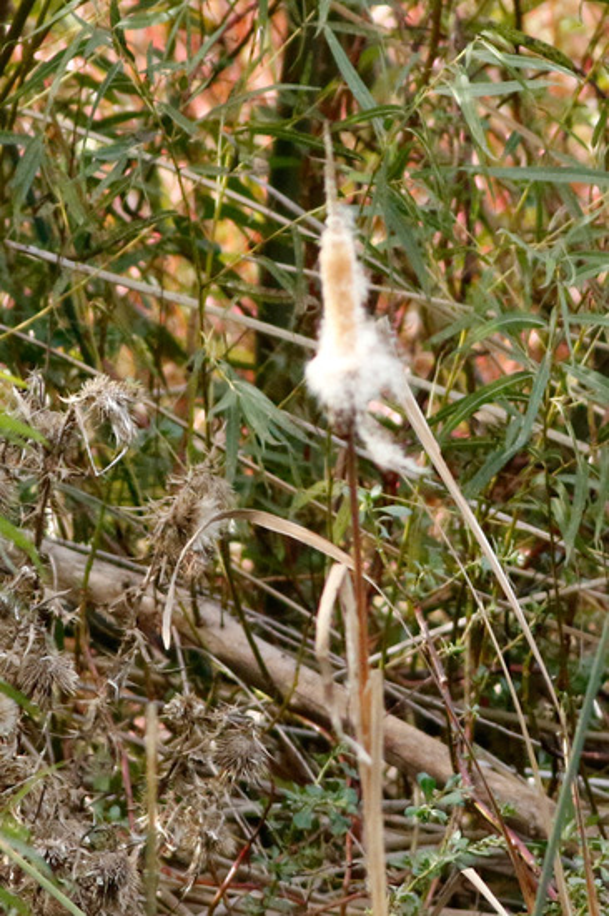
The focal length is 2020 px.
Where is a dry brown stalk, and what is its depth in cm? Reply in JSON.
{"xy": [288, 680], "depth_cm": 150.1}
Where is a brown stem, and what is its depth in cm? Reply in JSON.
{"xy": [356, 562], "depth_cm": 92.3}
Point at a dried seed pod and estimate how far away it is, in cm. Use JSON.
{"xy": [190, 518], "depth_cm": 116.0}
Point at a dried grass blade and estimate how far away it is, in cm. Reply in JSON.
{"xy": [471, 525], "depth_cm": 107.7}
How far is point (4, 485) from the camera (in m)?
1.14
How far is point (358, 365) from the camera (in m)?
0.90
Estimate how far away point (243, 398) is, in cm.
135.6
